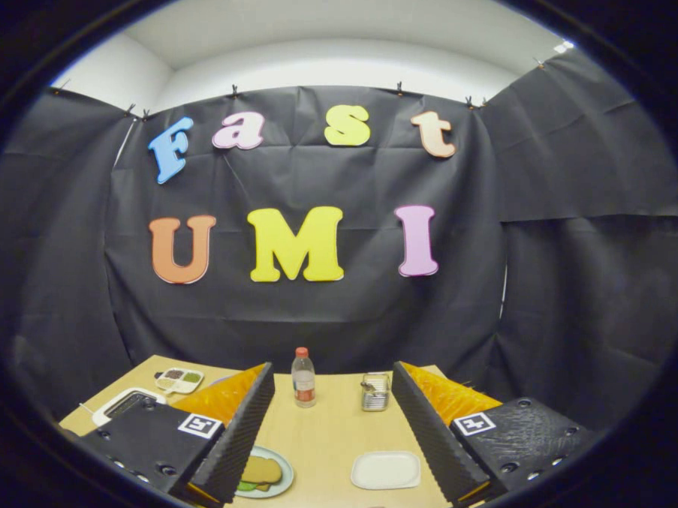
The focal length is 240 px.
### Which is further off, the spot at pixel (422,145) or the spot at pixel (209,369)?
The spot at pixel (422,145).

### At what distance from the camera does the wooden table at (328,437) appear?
~42.0 centimeters.

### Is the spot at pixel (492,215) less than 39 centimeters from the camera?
No.

